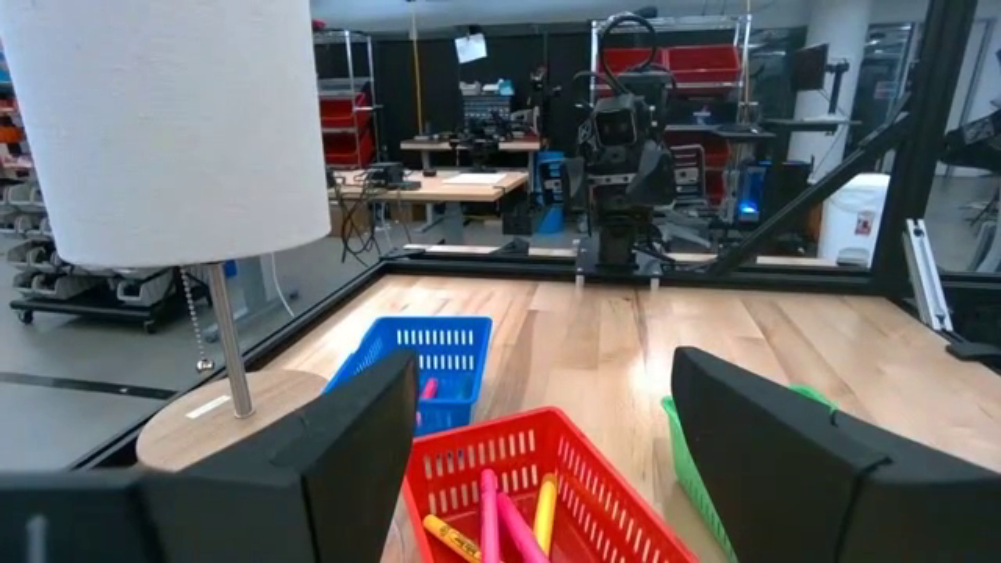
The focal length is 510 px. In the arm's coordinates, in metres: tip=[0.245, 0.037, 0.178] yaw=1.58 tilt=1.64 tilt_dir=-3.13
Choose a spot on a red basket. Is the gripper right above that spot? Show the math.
Red basket: pixel (529, 444)
Going straight down, the gripper lands: below the picture
Gap right in the picture ~ 0.006 m
Gap up in the picture ~ 0.195 m
Picture right, in the arm's axes = (cos(yaw), sin(yaw)) = (cos(1.58), sin(1.58)) = (-0.009, 1.000)
Picture up, in the arm's axes = (-sin(yaw), cos(yaw)) = (-1.000, -0.009)
Move = gap right * picture right + gap up * picture up = 0.006 * (-0.009, 1.000) + 0.195 * (-1.000, -0.009) = (-0.195, 0.004) m
New position = tip + move = (0.245, 0.037) + (-0.195, 0.004) = (0.050, 0.041) m
Distance to move = sqrt((-0.195)**2 + 0.004**2) = 0.195 m
Lined up (within 0.02 m)? 0.195 >= 0.02, so no
